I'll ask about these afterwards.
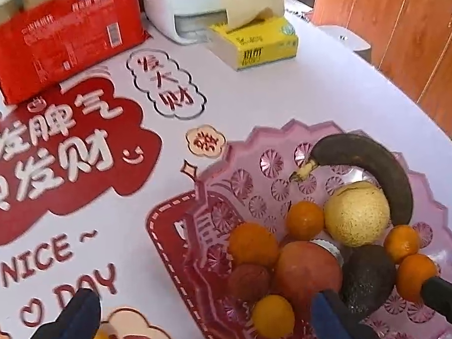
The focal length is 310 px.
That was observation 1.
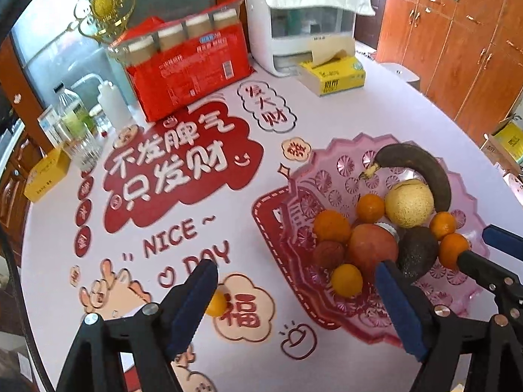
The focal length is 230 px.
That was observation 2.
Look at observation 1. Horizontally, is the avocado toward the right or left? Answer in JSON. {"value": "right"}
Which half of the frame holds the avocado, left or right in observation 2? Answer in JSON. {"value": "right"}
